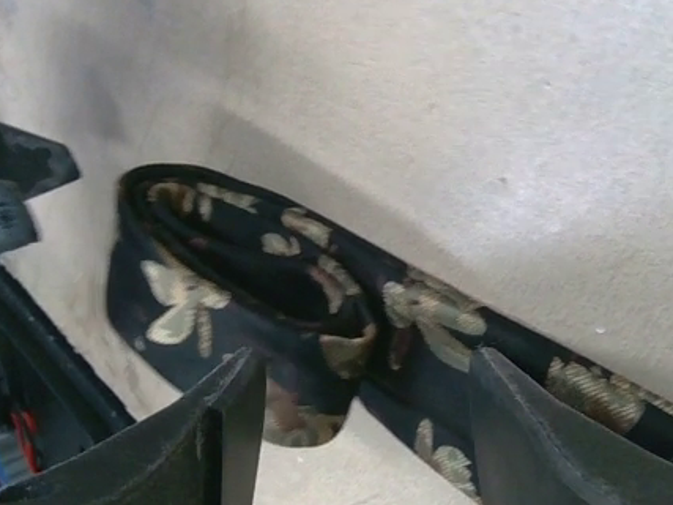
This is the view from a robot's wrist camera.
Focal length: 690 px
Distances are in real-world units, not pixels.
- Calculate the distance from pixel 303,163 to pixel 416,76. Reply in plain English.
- Around 47 mm.
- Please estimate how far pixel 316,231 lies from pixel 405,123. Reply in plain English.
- 39 mm or so.
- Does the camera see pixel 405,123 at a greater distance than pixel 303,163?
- no
